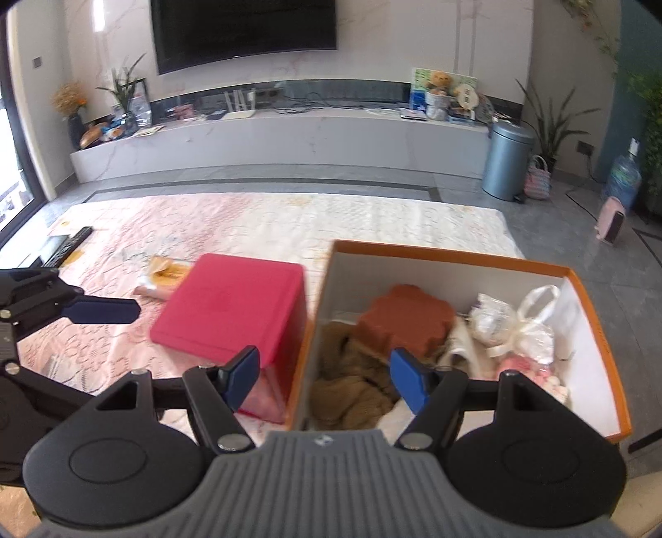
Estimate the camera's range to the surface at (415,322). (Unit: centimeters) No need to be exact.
~27 centimeters

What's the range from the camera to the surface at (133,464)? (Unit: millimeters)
~40 millimeters

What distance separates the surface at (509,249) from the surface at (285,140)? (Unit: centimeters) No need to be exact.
~146 centimeters

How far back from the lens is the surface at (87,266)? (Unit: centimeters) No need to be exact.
~46 centimeters

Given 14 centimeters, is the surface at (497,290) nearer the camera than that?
no

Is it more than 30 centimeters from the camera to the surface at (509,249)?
yes

